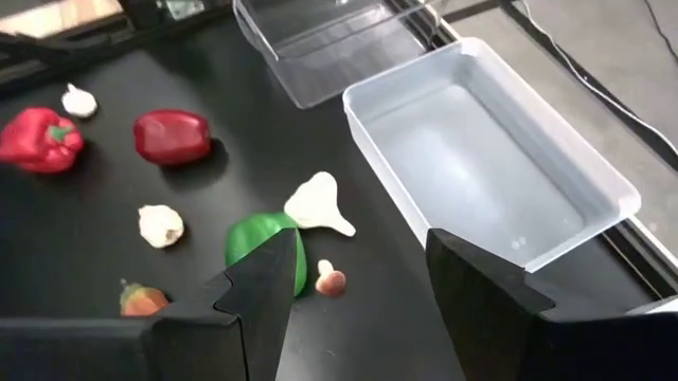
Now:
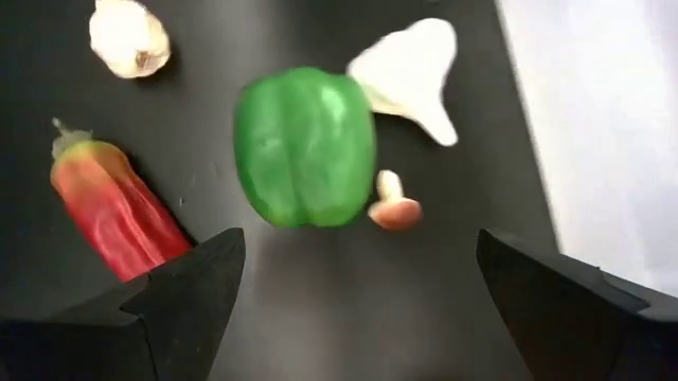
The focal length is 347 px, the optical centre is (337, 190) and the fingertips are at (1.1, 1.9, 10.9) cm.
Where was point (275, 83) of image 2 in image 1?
[242, 224]
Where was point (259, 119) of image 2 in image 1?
[236, 244]
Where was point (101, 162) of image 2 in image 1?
[150, 298]
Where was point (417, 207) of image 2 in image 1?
[342, 275]
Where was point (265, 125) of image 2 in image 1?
[240, 246]
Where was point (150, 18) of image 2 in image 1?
[172, 211]
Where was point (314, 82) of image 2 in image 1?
[261, 219]
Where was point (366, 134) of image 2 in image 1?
[296, 240]
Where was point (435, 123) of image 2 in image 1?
[341, 225]
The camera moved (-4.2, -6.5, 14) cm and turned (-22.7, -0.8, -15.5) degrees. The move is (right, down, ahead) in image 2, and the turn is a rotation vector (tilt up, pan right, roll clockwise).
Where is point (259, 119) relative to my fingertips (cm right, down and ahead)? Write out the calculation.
In image 1: (236, 244)
Lens distortion: small
With the camera's turn undone = (236, 244) rotated by (22.7, 0.8, 15.5) degrees = (246, 76)
Disparity in y = 76 - 119 = -43 px
Pixels from centre = 76 - 190 = -114 px
Depth = (focal length · move down - pixels from centre · move ahead) / disparity = (347 · (-6.5) - (-114) · 14) / (-43) = (-2255.5 - (-1596)) / (-43) = -659.5 / (-43) = 15.3 cm
Right of the camera = (x - centre x) · depth / focal length = (259 - 337) · 15.3 / 347 = -3.4 cm
Down from the camera = (y - centre y) · depth / focal length = (119 - 190) · 15.3 / 347 = -3.1 cm
Offset = (right, down, depth) - fingertips = (-3.4, -3.1, 15.3) - (1.1, 1.9, 10.9) = (-4.5, -5.0, 4.4) cm
Between the fingers? no
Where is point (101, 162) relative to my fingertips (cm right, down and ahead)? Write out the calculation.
In image 1: (150, 298)
Lens distortion: small
With the camera's turn undone = (150, 298) rotated by (22.7, 0.8, 15.5) degrees = (156, 107)
Disparity in x = 156 - 101 = 55 px
Pixels from centre = 156 - 337 = -181 px
Depth = (focal length · move right - pixels from centre · move ahead) / disparity = (347 · (-4.2) - (-181) · 14) / 55 = (-1457.4 - (-2534)) / 55 = 1076.6 / 55 = 19.6 cm
Right of the camera ≈ -13.6 cm
Down from the camera ≈ -1.6 cm
Offset = (right, down, depth) - fingertips = (-13.6, -1.6, 19.6) - (1.1, 1.9, 10.9) = (-14.7, -3.5, 8.7) cm
Between the fingers? no
